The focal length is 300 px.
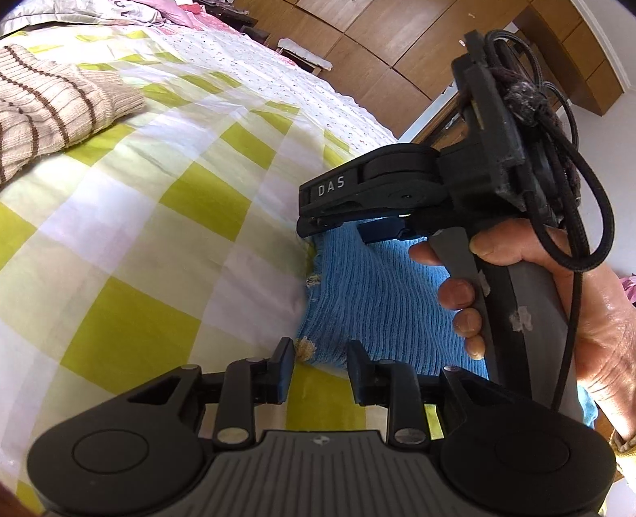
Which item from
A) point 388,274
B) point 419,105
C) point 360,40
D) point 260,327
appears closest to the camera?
point 260,327

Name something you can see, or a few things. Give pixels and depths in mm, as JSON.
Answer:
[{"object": "small tan tuft", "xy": [305, 346], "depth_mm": 163}]

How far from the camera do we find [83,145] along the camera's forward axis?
0.499 feet

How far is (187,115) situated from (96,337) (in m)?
0.213

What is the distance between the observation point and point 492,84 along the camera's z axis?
0.087 meters

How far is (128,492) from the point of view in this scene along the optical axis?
0.113 feet

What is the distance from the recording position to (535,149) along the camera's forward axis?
8.6cm

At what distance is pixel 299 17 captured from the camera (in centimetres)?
161.6

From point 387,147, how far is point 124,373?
151mm

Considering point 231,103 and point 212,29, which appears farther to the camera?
point 212,29

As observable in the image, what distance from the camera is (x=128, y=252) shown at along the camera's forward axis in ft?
0.461

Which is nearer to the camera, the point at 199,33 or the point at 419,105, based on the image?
the point at 199,33

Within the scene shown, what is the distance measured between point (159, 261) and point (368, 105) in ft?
7.361

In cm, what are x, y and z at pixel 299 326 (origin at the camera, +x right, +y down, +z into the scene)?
(-1.1, 4.0, 17.7)

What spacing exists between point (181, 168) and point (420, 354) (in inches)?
8.39

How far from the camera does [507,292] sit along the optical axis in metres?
0.115

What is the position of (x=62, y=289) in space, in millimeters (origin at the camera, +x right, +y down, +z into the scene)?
(-122, 12, 105)

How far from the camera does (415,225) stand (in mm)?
164
